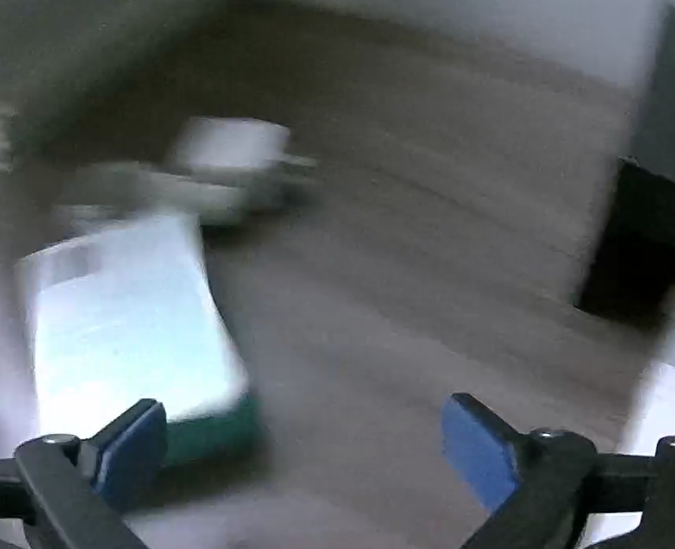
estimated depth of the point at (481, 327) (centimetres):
23.2
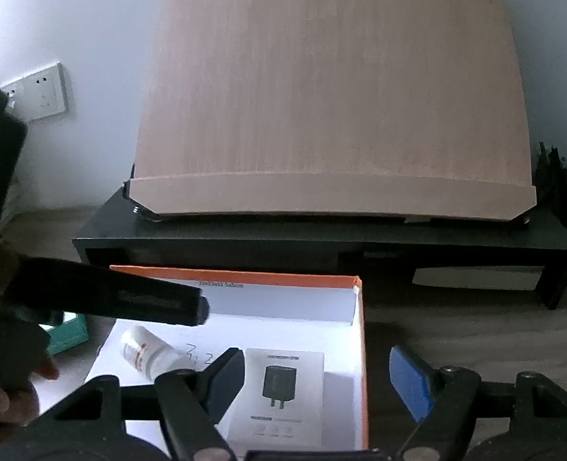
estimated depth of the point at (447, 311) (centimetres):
29.4
